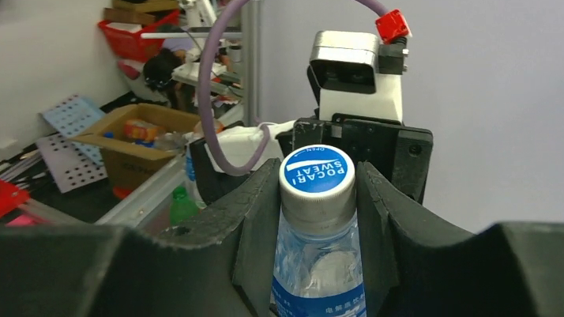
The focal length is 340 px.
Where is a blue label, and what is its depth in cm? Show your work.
Position in the image: (314, 171)
Edges: (284, 169), (345, 169)
Apparent span = 345 - 284 = 61 px
Physical span ≈ 2.3 cm
Depth = focal length * physical span / apparent span = 340 * 2.3 / 61 = 12.8 cm
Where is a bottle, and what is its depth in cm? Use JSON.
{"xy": [317, 283], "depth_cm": 13.7}
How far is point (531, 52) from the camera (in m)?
0.522
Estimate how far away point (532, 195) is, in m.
0.637
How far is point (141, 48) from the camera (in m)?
2.245
